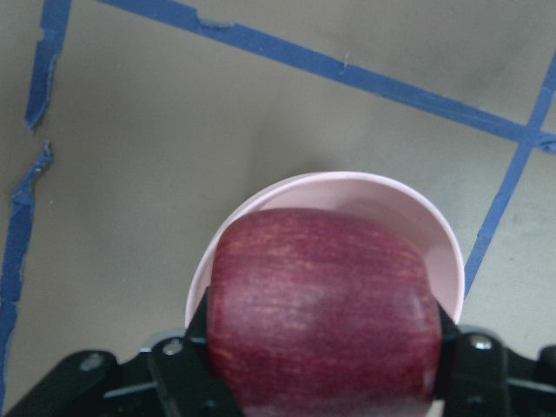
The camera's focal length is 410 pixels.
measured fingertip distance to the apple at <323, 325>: 5.3 centimetres
